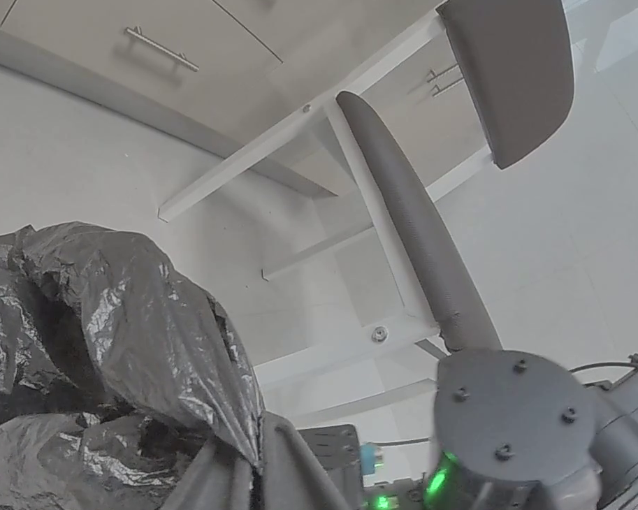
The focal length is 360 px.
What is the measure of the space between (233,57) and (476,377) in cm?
65.2

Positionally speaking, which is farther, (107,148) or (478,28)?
(107,148)

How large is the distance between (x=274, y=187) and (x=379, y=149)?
0.81 meters

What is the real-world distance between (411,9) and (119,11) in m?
0.54

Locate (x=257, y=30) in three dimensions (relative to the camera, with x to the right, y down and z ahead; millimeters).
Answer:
(-95, -388, 550)

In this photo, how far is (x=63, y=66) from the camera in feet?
1.49

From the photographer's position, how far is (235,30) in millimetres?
531

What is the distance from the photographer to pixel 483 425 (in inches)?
3.97

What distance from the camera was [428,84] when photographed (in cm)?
90.1

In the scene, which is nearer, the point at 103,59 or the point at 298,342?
the point at 103,59

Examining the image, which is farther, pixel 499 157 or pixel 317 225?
pixel 317 225

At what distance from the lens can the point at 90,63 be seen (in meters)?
0.46

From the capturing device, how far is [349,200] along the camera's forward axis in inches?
55.26

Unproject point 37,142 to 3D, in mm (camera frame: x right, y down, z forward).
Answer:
(-448, -181, 453)

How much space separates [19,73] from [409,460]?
1595mm

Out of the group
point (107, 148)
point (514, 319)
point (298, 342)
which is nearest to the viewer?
point (107, 148)

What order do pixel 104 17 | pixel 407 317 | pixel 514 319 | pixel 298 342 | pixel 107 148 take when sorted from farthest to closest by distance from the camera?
1. pixel 514 319
2. pixel 298 342
3. pixel 107 148
4. pixel 104 17
5. pixel 407 317

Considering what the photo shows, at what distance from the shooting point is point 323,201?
4.648ft

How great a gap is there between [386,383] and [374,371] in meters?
0.08

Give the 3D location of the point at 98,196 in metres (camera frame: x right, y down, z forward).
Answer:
(-0.374, -0.098, 0.540)

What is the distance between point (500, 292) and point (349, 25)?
0.97 m

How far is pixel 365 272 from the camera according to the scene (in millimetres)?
1365

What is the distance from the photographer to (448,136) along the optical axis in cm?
122.9
